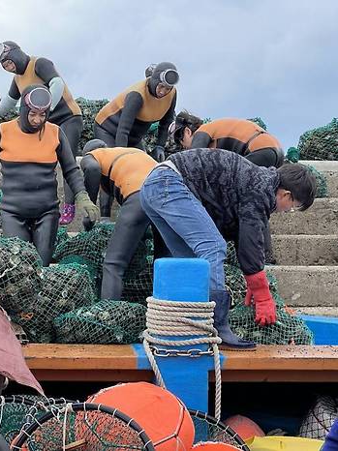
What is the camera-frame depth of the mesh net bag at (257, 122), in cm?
1028.9
